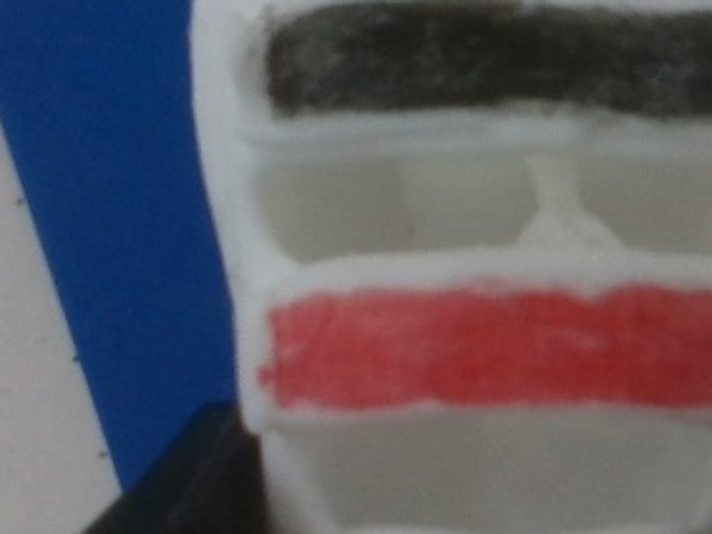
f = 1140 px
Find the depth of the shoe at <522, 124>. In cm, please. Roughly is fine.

9 centimetres

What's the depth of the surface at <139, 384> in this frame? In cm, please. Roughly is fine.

15 centimetres

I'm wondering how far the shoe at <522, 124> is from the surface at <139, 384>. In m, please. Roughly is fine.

0.08 metres

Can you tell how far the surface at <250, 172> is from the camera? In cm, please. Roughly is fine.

9 centimetres

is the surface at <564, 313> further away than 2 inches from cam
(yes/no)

yes

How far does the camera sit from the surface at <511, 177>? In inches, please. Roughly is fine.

3 inches

